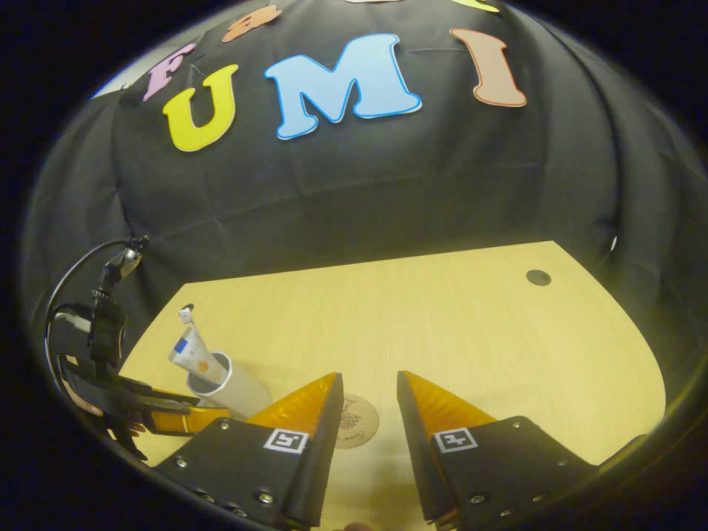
Question: What's the distance to the coaster located at (355, 422) from the camera position?
Answer: About 20.8 cm

Question: how far between the surface at (307, 400) and the coaster located at (355, 422)
Answer: About 15.5 cm

Question: Along the optical axis, what's the offset from the surface at (307, 400) to the cup located at (228, 386)?
Answer: About 9.3 cm

Question: Which one is deeper in the image, the desk located at (462, 324) or the surface at (174, 229)?
Answer: The surface at (174, 229)

Question: Let me check the distance from the cup located at (228, 386) to the desk located at (462, 324).
Answer: About 32.6 cm

